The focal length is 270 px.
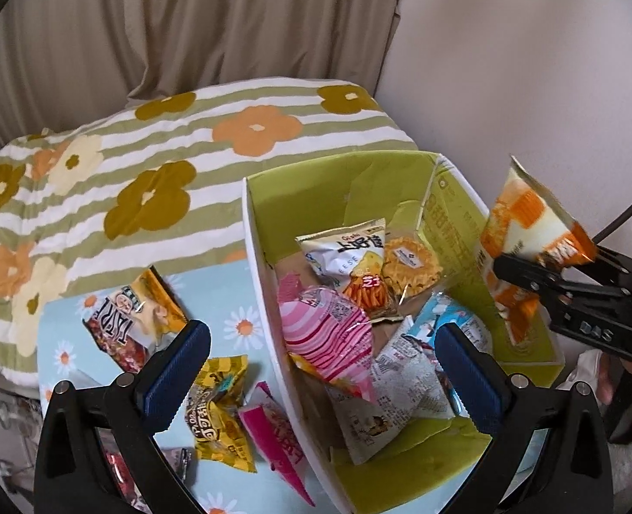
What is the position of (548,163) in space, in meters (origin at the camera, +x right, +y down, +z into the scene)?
(0.637, -0.252, 0.493)

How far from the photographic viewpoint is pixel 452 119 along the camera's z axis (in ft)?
2.594

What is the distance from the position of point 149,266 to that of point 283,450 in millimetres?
491

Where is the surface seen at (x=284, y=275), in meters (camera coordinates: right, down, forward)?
(-0.038, 0.022, 0.324)

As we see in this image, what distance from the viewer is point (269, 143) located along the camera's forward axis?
0.750 meters

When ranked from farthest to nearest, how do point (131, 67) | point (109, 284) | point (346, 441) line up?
point (131, 67)
point (109, 284)
point (346, 441)

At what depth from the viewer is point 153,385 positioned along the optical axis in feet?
0.212

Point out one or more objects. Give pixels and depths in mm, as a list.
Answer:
- white cheese-stick bag (350, 251): 261 mm
- pink packet (276, 438): 171 mm
- brown bag (133, 321): 227 mm
- pink striped bag (328, 334): 186 mm
- wall (519, 69): 451 mm
- yellow bag (219, 412): 197 mm

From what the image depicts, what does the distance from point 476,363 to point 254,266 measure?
0.521 ft

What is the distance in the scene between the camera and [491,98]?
598 millimetres

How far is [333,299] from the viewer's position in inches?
7.59

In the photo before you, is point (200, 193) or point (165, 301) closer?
point (165, 301)

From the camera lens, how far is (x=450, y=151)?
85.4 cm

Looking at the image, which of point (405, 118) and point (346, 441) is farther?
point (405, 118)

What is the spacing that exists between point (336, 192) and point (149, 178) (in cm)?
60.7

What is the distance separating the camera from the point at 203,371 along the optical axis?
0.806 feet

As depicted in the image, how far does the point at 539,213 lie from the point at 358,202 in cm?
23.1

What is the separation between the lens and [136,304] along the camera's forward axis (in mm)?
234
